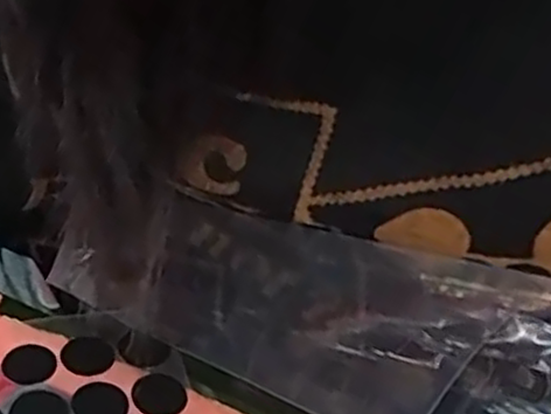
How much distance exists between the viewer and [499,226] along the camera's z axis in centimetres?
19.9

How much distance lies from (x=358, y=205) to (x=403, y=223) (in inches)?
0.49

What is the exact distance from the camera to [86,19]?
16.5 cm

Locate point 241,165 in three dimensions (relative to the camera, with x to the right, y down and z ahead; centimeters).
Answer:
(-0.9, -1.1, 20.3)

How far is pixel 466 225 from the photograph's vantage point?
19.9 centimetres

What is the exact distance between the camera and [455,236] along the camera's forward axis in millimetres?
203

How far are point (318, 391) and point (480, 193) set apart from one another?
155mm

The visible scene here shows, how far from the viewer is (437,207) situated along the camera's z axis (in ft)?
0.647

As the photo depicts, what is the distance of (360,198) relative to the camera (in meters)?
0.201

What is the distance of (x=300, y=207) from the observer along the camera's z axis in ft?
0.678

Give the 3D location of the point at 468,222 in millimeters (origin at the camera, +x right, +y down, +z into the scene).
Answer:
(46, 4, 199)

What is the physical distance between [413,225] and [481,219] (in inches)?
0.63

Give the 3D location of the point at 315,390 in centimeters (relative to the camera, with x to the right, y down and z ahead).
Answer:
(1.6, 7.6, 32.2)

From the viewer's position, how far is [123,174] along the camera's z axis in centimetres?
18.7

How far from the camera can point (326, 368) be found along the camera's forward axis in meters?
0.324
